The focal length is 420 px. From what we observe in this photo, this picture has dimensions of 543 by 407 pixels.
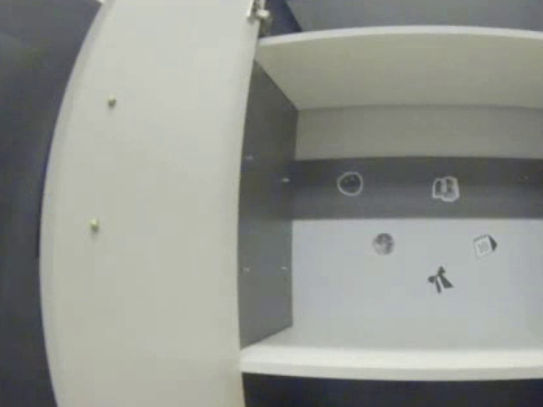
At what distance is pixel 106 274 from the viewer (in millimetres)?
286

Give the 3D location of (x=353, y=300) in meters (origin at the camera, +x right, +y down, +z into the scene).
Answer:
(0.147, 0.200, 0.726)

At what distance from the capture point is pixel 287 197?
75.1cm

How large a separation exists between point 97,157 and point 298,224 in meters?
0.534

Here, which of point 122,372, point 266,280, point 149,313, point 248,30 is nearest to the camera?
point 122,372

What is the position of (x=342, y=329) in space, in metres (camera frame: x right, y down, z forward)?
(0.121, 0.252, 0.691)

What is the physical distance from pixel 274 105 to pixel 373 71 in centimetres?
17.5

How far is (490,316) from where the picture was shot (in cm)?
63.8

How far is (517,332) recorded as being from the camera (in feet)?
1.868

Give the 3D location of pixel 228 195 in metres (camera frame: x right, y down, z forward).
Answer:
(-0.050, -0.012, 0.481)

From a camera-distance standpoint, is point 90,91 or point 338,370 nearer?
point 90,91

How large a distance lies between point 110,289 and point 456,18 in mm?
738

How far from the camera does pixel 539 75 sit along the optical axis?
526 millimetres

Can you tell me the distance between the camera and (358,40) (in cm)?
52.7

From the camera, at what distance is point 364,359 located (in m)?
0.452

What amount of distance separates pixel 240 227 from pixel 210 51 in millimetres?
262

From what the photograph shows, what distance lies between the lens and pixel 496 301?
0.638 metres

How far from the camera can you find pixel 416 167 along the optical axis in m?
0.721

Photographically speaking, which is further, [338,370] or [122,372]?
[338,370]

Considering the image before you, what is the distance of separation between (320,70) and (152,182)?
1.307ft

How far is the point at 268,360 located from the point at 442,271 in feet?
1.282

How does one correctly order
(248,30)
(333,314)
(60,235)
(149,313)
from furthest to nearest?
(333,314), (248,30), (149,313), (60,235)
